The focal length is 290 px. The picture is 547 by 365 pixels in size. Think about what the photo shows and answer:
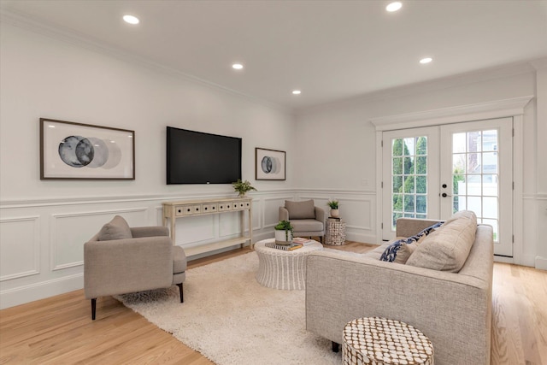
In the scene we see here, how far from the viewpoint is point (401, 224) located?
143 inches

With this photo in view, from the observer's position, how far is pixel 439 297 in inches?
55.7

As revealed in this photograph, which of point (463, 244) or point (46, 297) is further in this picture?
point (46, 297)

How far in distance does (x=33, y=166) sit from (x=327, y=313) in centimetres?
302

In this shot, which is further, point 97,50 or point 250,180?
point 250,180

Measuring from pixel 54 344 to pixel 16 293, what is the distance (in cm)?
105

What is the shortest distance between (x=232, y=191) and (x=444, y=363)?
3836 millimetres

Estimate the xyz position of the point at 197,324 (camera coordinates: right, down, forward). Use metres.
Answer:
(-0.61, 1.14, 2.31)

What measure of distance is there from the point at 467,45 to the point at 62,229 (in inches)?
191

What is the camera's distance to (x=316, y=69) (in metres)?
3.96

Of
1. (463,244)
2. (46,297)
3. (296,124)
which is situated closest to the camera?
(463,244)

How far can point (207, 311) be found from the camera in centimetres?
253

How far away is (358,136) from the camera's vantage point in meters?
5.39

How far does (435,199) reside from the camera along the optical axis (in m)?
4.58

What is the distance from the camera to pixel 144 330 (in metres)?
2.24

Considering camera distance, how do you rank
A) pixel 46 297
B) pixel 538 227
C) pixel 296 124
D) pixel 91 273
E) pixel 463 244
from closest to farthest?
pixel 463 244 → pixel 91 273 → pixel 46 297 → pixel 538 227 → pixel 296 124

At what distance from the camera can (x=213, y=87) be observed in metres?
4.52

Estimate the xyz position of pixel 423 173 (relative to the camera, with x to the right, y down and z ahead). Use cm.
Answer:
(245, -14, 470)

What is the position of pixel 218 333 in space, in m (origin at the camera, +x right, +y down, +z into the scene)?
(-0.41, 1.14, 2.17)

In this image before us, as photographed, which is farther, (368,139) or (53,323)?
(368,139)

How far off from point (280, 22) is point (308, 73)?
4.53ft

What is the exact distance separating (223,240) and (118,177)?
6.24 feet

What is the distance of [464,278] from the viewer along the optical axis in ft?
4.62
